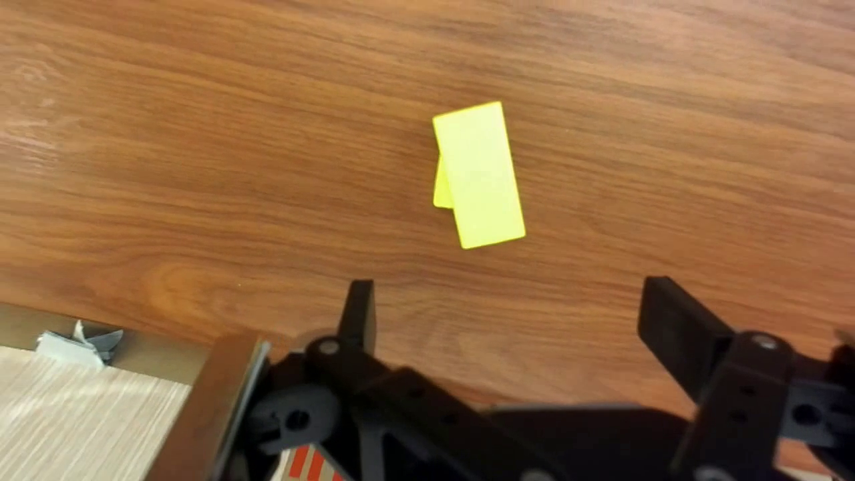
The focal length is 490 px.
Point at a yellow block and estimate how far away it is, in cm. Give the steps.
Pixel: (476, 181)
Edges: (459, 111), (484, 244)
Apparent size = √((484 − 459)² + (244 − 111)²) = 135 px
Physical size ≈ 5.8 cm
Distance from the camera = focal length × physical size ÷ apparent size = 490 × 5.8 ÷ 135 = 21.1 cm
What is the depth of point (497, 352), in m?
0.286
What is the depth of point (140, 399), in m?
0.299
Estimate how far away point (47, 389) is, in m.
0.296
